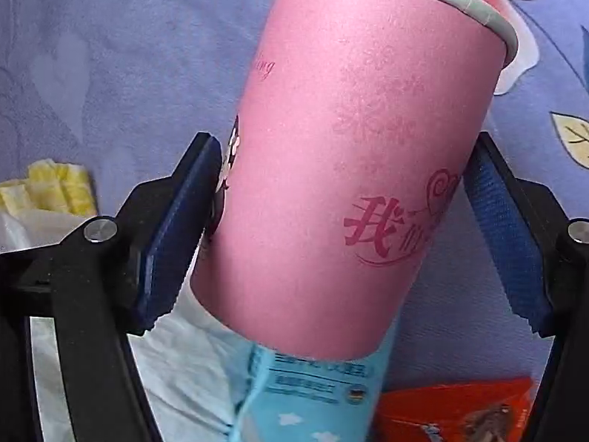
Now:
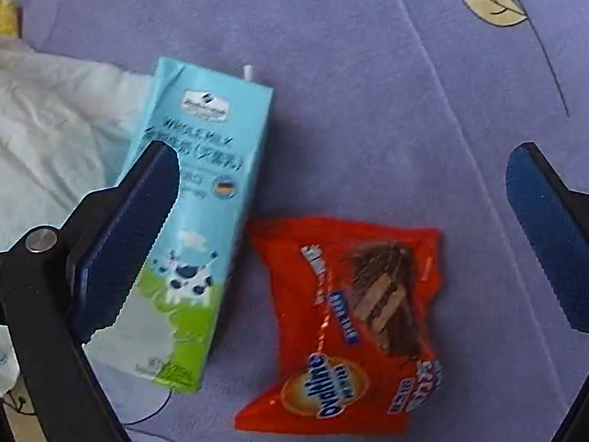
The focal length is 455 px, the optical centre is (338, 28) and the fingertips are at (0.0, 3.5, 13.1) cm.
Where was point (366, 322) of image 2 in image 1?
out of view
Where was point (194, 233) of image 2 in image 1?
[328, 434]
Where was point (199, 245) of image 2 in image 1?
out of view
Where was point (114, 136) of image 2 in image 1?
[232, 337]
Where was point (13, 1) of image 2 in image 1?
[83, 169]
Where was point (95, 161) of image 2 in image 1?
[217, 370]
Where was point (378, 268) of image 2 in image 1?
[485, 428]
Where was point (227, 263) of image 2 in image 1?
out of view
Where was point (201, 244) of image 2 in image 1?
[335, 441]
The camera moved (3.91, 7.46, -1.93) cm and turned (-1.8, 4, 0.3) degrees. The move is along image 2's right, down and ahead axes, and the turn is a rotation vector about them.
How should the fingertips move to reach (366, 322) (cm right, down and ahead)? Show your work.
Match in image 1: out of view, so can't triangulate
Depth by eye ≈ 14.0 cm
Right of the camera ≈ 1.0 cm
Down from the camera ≈ 10.6 cm
From the fingertips = (right, down, depth) - fingertips = (1.0, 10.6, 14.0) - (0.0, 3.5, 13.1) = (1.0, 7.1, 0.9) cm
Would the fingertips close on that exact spot? no
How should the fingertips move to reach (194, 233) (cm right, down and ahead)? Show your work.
Match in image 1: (328, 434)
Lens distortion: too large to triangulate
Depth by eye ≈ 14.2 cm
Right of the camera ≈ -5.0 cm
Down from the camera ≈ 7.2 cm
From the fingertips = (right, down, depth) - fingertips = (-5.0, 7.2, 14.2) - (0.0, 3.5, 13.1) = (-5.0, 3.7, 1.1) cm
Would the fingertips close on that exact spot? no
